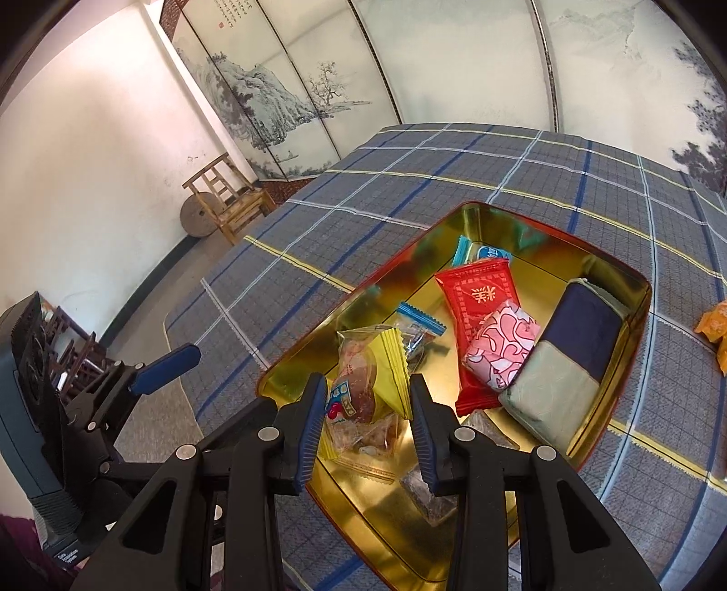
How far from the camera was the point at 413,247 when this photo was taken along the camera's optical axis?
213 mm

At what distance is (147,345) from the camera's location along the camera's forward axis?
1.746m

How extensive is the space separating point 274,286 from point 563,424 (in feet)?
1.054

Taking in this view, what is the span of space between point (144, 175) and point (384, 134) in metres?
2.703

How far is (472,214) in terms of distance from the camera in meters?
0.227

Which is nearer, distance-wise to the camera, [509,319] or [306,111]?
[509,319]

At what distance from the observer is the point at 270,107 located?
1107 millimetres

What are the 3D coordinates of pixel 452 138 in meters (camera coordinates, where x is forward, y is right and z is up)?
(0.454, 0.171, 0.332)

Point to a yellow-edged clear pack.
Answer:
[368, 378]

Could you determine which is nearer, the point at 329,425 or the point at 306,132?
the point at 329,425

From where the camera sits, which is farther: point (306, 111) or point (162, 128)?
point (162, 128)

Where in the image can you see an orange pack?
[716, 328]

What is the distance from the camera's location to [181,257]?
8.288 feet

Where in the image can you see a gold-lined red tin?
(605, 268)

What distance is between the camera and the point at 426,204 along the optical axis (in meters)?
0.329

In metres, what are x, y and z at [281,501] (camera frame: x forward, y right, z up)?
(0.166, -0.062, -0.143)

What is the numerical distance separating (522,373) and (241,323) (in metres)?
0.291

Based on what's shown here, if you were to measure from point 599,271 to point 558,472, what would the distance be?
173 mm

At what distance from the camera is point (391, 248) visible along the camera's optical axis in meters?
0.296

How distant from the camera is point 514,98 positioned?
46.9 centimetres

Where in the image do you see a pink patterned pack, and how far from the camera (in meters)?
[500,350], 0.144 meters

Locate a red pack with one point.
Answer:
[477,305]
